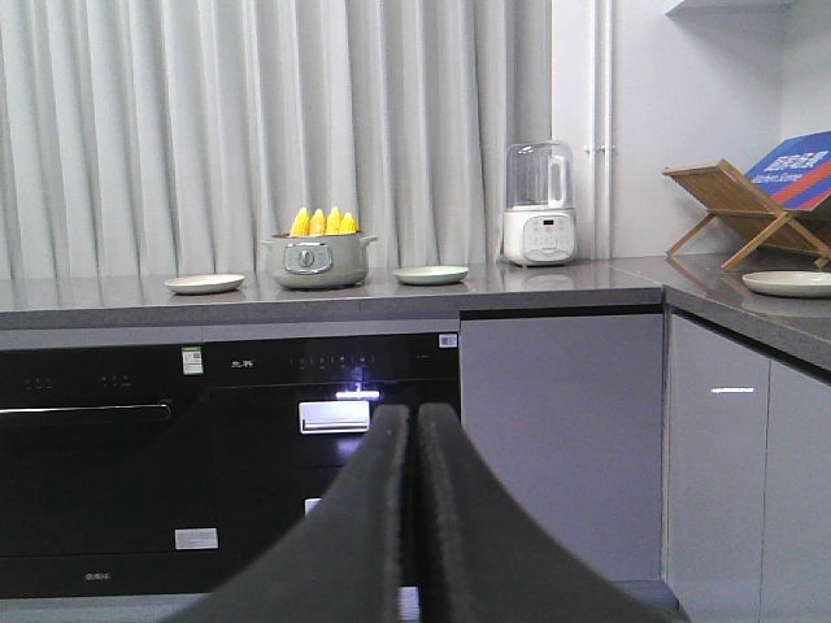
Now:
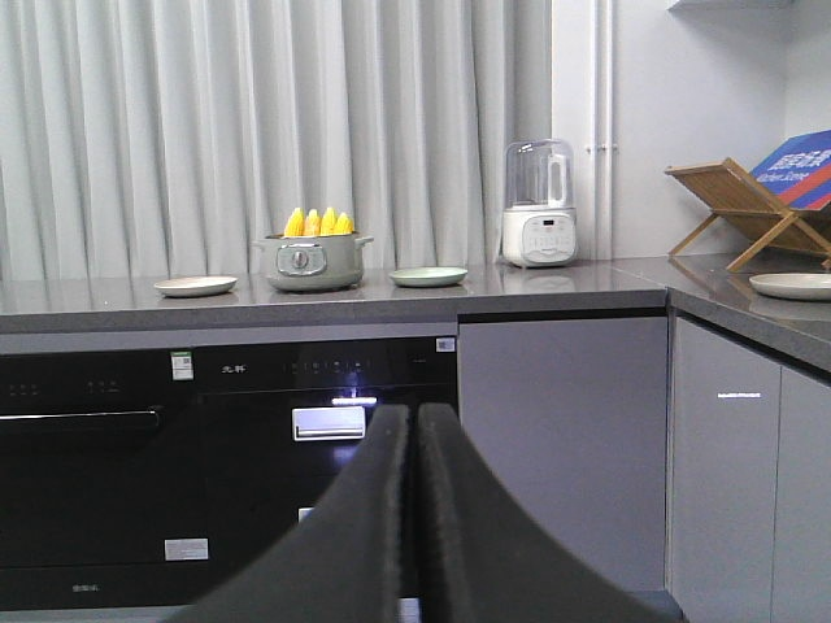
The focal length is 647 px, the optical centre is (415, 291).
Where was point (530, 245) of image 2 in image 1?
[530, 245]
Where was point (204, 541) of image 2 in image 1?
[213, 531]
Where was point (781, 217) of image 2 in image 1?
[774, 217]
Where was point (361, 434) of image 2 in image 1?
[366, 428]
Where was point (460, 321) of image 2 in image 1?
[462, 317]
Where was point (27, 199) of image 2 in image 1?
[39, 198]
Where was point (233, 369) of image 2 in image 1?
[241, 364]
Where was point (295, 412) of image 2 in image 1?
[302, 405]
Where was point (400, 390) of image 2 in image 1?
[403, 384]
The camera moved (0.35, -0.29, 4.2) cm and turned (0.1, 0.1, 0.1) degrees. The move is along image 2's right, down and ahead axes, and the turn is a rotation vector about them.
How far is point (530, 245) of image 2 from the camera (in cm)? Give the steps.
Same point in image 1: (530, 245)
Lens distortion: small
With the camera's turn undone = (530, 245) rotated by (-0.1, -0.1, -0.1) degrees = (529, 246)
Disparity in x = 529 - 530 = -1 px, too small to triangulate
Depth by eye ~ 181.4 cm
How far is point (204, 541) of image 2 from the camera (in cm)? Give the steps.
Same point in image 1: (213, 531)
Lens distortion: small
With the camera's turn undone = (213, 531) rotated by (-0.1, -0.1, -0.1) degrees = (212, 533)
Disparity in x = 212 - 204 = 8 px, too small to triangulate
Depth by eye ~ 151.2 cm
